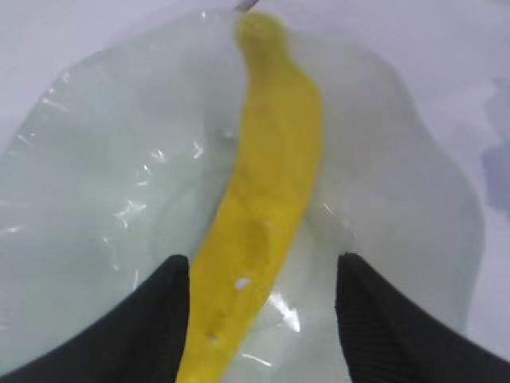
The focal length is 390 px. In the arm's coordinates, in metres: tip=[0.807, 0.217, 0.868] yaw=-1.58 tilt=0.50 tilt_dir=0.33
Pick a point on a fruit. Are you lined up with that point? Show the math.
Fruit: pixel (267, 207)
Spot straight below the gripper: (284, 260)
Error right in the picture ≈ -0.007 m
Error up in the picture ≈ 0.025 m
Picture right, in the arm's axes = (cos(yaw), sin(yaw)) = (cos(-1.58), sin(-1.58)) = (-0.009, -1.000)
Picture up, in the arm's axes = (-sin(yaw), cos(yaw)) = (1.000, -0.009)
Move = error right × picture right + error up × picture up = -0.007 × (-0.009, -1.000) + 0.025 × (1.000, -0.009) = (0.025, 0.007) m
Target = tip + move = (0.807, 0.217) + (0.025, 0.007) = (0.832, 0.224) m
Length of the move = √(0.025² + 0.007²) = 0.026 m
Lined up (within 0.02 m)? 0.026 ≥ 0.02, so no
